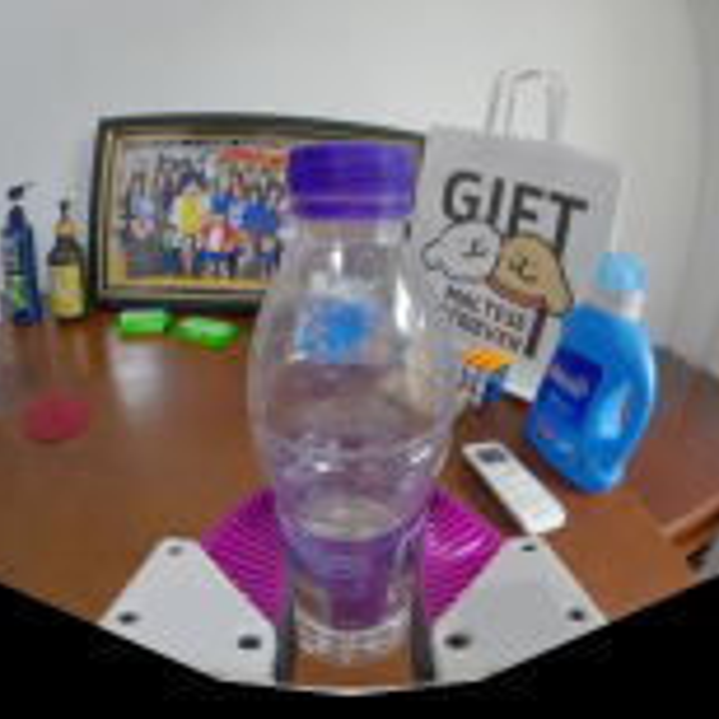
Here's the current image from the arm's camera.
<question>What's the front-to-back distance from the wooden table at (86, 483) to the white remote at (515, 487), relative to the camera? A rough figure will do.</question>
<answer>approx. 6 centimeters</answer>
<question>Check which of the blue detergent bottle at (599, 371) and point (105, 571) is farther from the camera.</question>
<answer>the blue detergent bottle at (599, 371)</answer>
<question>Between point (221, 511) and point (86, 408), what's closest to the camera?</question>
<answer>point (221, 511)</answer>
